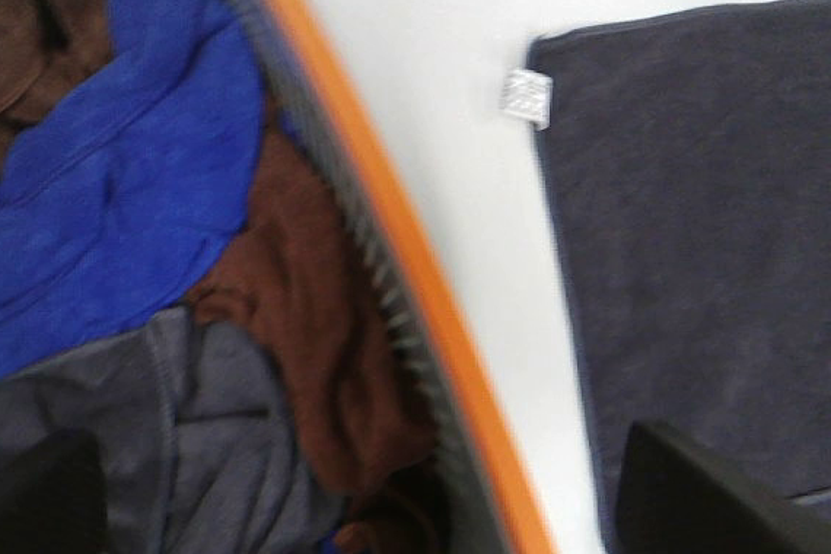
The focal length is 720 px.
Tell me which way, left or right, the TCP should go for the brown cloth located at (322, 350). Use a full sentence.
The lateral correction needed for the brown cloth located at (322, 350) is to the left.
How far is the blue cloth located at (89, 219) from the end effector fingertips? Use a full sentence.
Right now, the blue cloth located at (89, 219) is 11.1 in from the gripper tips.
